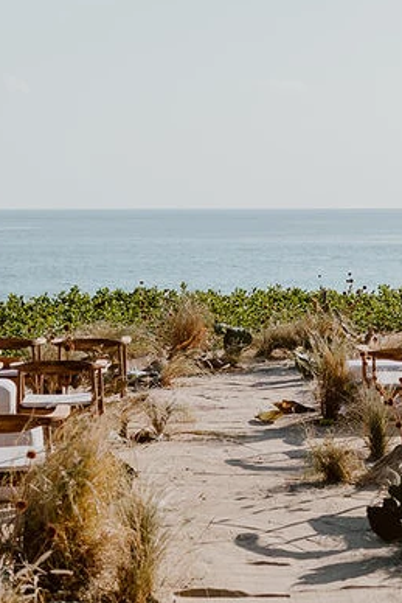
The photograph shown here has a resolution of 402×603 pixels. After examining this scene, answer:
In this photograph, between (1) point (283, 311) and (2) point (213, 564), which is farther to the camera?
(1) point (283, 311)

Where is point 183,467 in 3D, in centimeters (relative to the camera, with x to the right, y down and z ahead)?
(-11, 107, 797)

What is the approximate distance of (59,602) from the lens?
459 cm

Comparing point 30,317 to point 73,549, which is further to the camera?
point 30,317

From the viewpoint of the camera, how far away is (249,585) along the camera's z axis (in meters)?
5.36

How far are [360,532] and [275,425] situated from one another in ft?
11.7

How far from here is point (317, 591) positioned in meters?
5.26

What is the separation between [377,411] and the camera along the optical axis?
8.20m

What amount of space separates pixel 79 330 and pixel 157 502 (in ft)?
31.6

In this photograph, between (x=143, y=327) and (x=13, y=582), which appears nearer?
(x=13, y=582)

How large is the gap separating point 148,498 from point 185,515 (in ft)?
4.64

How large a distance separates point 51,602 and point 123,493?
2.41 feet

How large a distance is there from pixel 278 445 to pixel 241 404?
2124 millimetres

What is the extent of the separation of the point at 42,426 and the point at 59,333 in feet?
26.1

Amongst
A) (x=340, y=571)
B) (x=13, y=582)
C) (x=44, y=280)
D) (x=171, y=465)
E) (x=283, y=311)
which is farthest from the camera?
(x=44, y=280)

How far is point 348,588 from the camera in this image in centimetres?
529

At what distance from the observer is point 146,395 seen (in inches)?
423

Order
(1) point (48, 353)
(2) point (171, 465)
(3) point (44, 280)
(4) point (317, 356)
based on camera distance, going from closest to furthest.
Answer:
(2) point (171, 465) < (4) point (317, 356) < (1) point (48, 353) < (3) point (44, 280)

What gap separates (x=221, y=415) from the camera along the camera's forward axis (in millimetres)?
10328

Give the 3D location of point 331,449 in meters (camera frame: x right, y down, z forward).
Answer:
(0.79, 0.90, 7.49)

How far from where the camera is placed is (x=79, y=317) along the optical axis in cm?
1592

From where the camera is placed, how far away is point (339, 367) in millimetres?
9772

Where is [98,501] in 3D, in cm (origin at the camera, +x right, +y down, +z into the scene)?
(-42, 82, 510)
